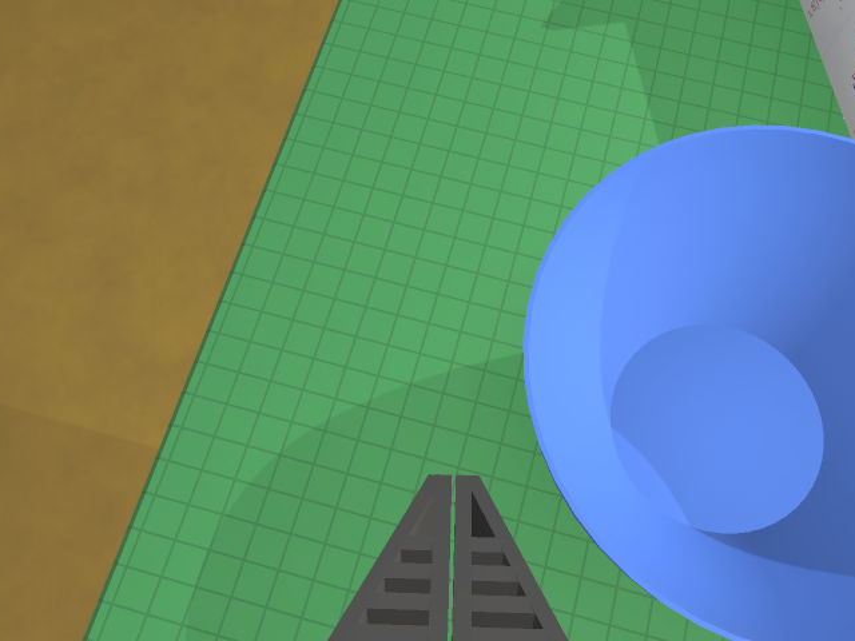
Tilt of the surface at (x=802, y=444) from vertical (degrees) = 90
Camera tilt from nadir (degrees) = 21
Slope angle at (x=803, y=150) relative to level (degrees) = 80
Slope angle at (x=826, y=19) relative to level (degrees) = 90
